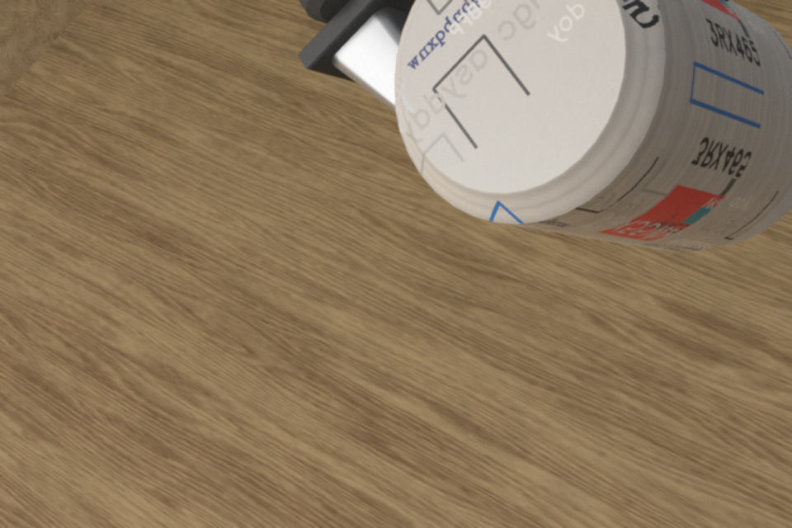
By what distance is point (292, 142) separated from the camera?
5.647ft

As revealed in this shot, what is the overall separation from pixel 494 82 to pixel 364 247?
49.88 inches

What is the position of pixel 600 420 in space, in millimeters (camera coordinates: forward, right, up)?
(1358, 184, -141)

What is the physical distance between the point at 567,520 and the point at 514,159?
1.032 metres

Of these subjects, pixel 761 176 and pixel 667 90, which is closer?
pixel 667 90

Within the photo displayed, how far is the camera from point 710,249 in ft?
4.668

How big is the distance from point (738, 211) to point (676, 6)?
0.070 m

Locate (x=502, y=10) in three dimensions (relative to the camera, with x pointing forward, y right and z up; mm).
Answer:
(321, 23, 54)

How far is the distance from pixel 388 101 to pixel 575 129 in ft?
0.323

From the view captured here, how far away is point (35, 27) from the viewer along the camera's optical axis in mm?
1977

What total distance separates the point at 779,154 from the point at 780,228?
42.38 inches

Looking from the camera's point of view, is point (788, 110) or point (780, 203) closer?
point (788, 110)

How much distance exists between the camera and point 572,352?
141.2 cm

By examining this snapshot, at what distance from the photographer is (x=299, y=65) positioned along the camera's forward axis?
5.889ft

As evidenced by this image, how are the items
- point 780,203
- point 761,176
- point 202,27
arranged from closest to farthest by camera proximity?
point 761,176
point 780,203
point 202,27

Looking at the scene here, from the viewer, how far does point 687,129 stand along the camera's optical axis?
0.321 metres

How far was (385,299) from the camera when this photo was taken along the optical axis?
153.4cm

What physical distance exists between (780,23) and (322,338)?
1.878ft

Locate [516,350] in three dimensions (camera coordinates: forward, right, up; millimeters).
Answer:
(1438, 114, -82)

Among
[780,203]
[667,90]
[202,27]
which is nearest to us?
[667,90]

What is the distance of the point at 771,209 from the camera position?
38.1 centimetres

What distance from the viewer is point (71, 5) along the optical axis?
6.584 ft

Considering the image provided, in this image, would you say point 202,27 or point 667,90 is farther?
point 202,27
